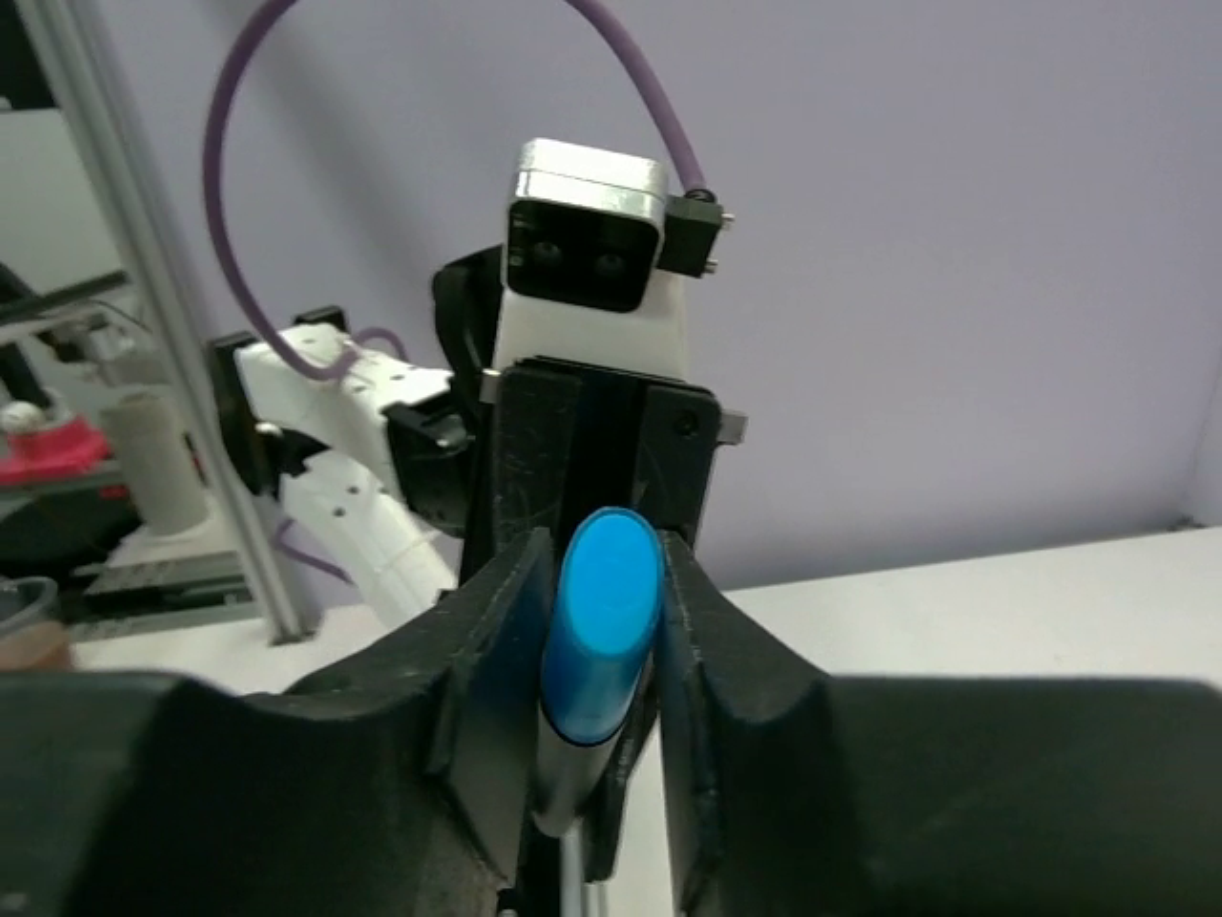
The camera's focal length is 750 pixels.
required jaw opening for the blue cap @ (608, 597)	15 millimeters
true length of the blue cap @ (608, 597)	42 millimeters
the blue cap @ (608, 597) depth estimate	113 millimeters
